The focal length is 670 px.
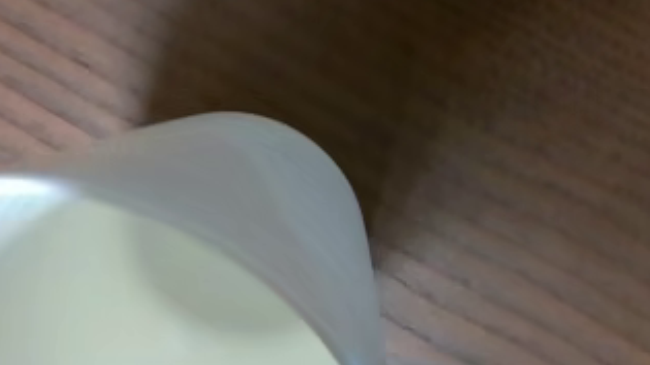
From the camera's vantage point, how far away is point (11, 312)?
0.127m

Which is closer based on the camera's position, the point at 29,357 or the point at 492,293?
the point at 29,357

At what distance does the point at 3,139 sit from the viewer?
0.503 ft

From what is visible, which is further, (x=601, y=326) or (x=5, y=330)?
(x=601, y=326)

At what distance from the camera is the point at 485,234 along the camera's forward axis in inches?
5.84

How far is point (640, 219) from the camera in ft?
0.471

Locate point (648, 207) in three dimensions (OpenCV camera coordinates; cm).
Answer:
(7.1, 0.5, 14.3)

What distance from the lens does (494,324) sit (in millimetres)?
155

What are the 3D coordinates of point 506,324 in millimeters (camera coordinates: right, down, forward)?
(43, 33, 154)

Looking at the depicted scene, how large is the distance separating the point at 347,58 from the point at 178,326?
71 millimetres

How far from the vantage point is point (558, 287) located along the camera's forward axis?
15.0 centimetres

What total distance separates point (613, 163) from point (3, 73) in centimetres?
13.3

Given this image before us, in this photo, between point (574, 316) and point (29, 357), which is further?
point (574, 316)

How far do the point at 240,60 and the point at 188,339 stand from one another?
0.064 meters

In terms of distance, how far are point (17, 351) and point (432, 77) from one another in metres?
0.097

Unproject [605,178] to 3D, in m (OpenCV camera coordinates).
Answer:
(0.061, -0.001, 0.142)

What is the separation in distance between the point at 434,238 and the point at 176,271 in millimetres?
60

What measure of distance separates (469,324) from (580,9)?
7.4cm

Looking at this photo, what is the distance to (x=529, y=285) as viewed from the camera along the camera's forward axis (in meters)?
0.151

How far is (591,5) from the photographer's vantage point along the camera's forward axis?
0.433 feet

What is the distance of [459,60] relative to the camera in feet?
0.452
